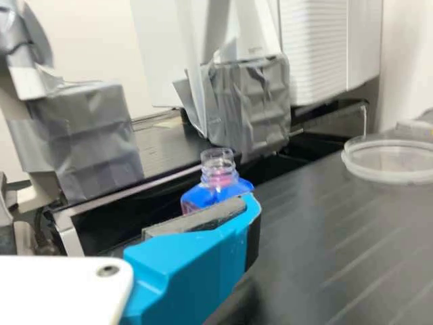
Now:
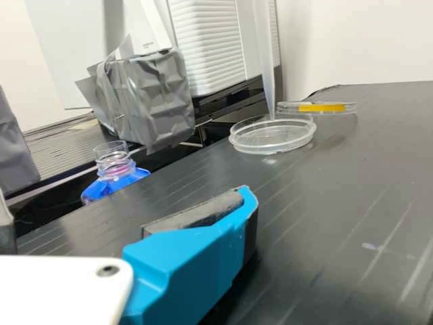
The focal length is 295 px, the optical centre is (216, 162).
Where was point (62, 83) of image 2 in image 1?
[155, 81]
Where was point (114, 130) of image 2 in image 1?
[204, 133]
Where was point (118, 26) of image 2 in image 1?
[221, 29]
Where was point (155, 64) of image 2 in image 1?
[262, 71]
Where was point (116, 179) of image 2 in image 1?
[218, 187]
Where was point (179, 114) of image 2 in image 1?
[276, 123]
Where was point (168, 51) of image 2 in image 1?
[276, 57]
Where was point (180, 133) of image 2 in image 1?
[274, 143]
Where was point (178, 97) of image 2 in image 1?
[278, 106]
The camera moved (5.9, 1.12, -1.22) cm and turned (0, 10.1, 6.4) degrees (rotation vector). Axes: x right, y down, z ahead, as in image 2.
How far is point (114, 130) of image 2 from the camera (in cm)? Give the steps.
In image 1: (204, 133)
Lens distortion: small
Corrected for the turn = (204, 133) rotated by (0, -10.1, -6.4) degrees = (148, 137)
Disparity in x = 148 - 114 = 34 px
Pixels from centre = 148 - 216 = -68 px
Depth = (focal length · move right - pixels from centre · move ahead) / disparity = (295 · 5.9 - (-68) · (-1.22)) / 34 = (1740.5 - 82.96) / 34 = 1657.54 / 34 = 48.8 cm
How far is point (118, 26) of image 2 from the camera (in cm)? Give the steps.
In image 1: (221, 29)
Lens distortion: small
Corrected for the turn = (221, 29) rotated by (0, -10.1, -6.4) degrees = (153, 30)
Disparity in x = 153 - 118 = 35 px
Pixels from centre = 153 - 216 = -63 px
Depth = (focal length · move right - pixels from centre · move ahead) / disparity = (295 · 5.9 - (-63) · (-1.22)) / 35 = (1740.5 - 76.86) / 35 = 1663.64 / 35 = 47.5 cm
